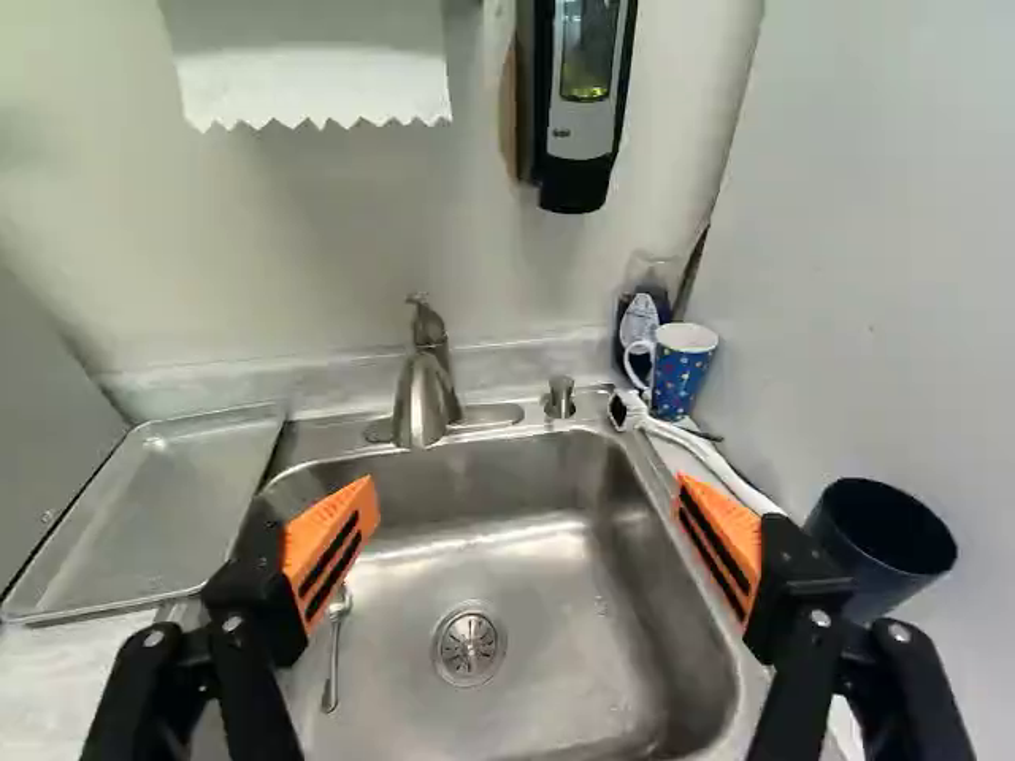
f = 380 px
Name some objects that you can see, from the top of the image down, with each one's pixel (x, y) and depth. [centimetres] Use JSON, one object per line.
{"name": "soap dispenser", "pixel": [573, 57], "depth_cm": 38.0}
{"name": "white paper towel", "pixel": [252, 62], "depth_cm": 27.2}
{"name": "dish soap bottle", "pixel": [644, 303], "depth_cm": 58.8}
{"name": "blue patterned mug", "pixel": [684, 352], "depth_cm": 53.0}
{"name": "metal faucet", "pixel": [427, 405], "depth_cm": 36.4}
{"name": "white dish brush", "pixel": [627, 411], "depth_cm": 57.8}
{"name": "metal tray", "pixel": [170, 503], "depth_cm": 49.9}
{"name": "dark blue cup", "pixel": [893, 546], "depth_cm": 31.3}
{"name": "stainless steel sink", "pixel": [530, 588], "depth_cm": 62.0}
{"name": "metal spoon", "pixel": [338, 609], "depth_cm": 57.7}
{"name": "sink drain strainer", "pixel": [468, 650], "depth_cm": 55.7}

